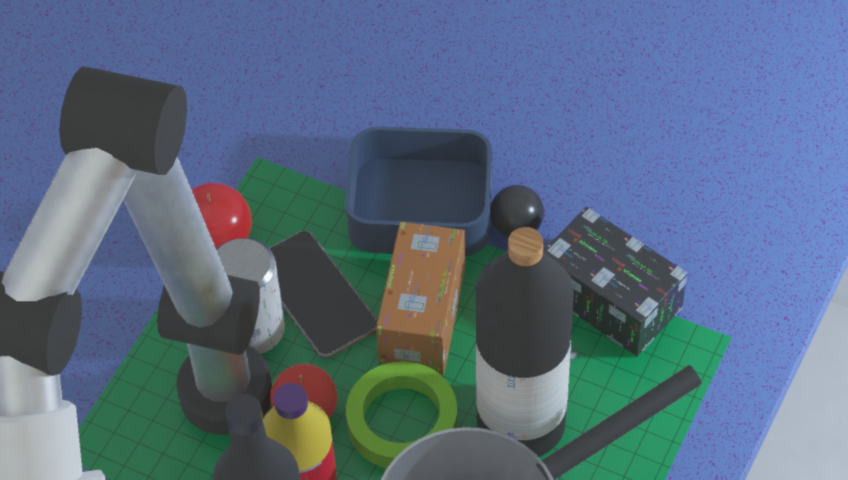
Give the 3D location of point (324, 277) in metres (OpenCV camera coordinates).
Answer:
(-0.103, 0.039, 2.158)

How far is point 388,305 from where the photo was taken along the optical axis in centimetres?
205.9

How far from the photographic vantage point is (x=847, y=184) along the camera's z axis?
7.283ft

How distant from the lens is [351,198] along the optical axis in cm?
218.1

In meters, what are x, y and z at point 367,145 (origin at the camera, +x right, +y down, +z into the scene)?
(-0.060, -0.101, 2.226)

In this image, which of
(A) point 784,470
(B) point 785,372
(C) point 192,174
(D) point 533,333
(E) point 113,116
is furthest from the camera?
(A) point 784,470

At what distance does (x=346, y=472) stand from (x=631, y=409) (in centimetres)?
29.3

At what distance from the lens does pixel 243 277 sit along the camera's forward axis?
2.023 metres

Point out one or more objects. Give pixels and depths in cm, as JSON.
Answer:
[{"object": "bottle", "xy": [302, 432], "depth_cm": 188.1}, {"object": "box", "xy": [618, 280], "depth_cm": 207.7}]

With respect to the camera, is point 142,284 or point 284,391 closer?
point 284,391

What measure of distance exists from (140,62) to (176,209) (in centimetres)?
66.6

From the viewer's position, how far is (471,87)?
7.573 feet

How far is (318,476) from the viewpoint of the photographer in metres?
1.931

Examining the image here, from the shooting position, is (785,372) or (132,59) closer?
(785,372)

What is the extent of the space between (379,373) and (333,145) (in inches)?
12.21

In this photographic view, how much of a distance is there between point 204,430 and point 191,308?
8.52 inches

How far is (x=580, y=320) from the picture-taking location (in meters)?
2.130

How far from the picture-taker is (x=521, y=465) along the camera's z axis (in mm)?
1967
